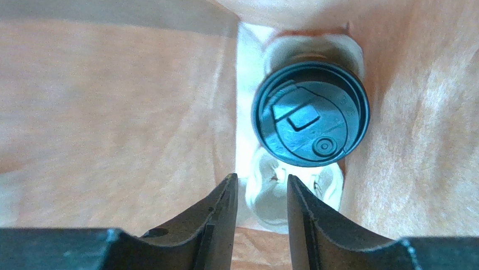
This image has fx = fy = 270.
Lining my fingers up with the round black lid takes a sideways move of 36mm to the right.
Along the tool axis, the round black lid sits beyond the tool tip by 72mm.
